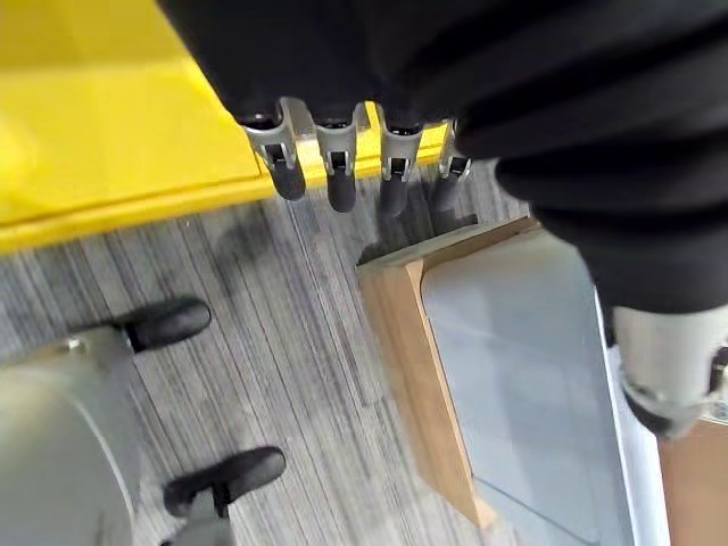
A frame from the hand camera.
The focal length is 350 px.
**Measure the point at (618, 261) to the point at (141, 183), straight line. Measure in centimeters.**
Estimated: 42.9 cm.

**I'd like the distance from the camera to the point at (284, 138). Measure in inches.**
It's about 4.5 in away.

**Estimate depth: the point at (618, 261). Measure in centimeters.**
Estimated at 6.5 cm.

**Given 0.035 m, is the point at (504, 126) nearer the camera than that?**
No

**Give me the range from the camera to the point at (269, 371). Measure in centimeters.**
Estimated at 65.0 cm.

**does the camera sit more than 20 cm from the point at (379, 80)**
No

